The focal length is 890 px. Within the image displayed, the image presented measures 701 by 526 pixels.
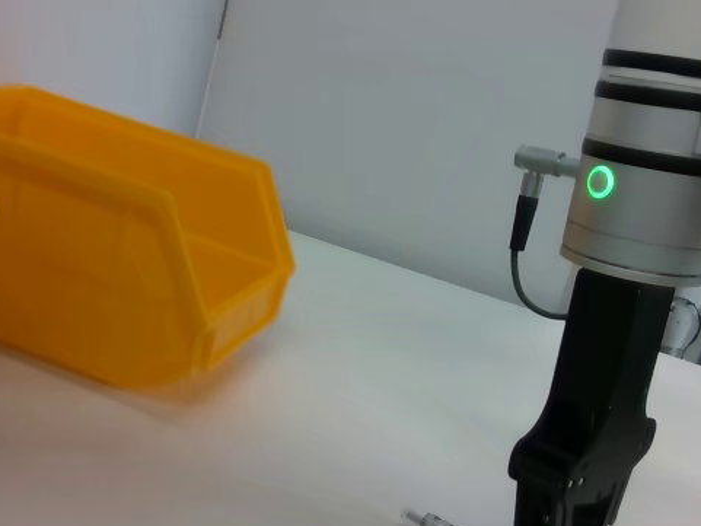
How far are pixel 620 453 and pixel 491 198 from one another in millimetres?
515

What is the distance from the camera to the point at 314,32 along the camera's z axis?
0.877 metres

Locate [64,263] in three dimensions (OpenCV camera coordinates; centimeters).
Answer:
(-15.1, 0.0, 46.4)

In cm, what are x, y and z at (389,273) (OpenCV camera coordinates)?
(3.7, 1.0, 84.4)

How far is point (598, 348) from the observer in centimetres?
35.6

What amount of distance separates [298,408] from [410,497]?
9.4 cm

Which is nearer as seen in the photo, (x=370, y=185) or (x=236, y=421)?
(x=236, y=421)

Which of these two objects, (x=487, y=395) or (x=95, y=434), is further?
(x=487, y=395)

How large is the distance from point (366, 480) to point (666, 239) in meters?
0.209

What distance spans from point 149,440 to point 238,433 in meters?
0.051

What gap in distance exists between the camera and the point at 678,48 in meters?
0.326

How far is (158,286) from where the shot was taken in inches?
17.70

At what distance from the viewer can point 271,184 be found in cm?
56.4

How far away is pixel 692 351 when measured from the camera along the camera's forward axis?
2.039m

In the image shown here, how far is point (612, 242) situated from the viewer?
34.3 centimetres

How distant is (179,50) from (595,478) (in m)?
0.606

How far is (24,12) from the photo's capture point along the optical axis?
0.583 meters

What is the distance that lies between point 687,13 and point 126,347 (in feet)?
1.013

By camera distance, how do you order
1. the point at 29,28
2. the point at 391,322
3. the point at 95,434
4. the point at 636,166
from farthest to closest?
the point at 391,322
the point at 29,28
the point at 95,434
the point at 636,166

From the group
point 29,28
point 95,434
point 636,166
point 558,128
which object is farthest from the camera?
point 558,128

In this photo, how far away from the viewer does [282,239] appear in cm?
56.9

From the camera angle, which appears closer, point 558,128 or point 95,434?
point 95,434

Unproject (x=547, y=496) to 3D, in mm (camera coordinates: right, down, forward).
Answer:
(80, 95, 367)
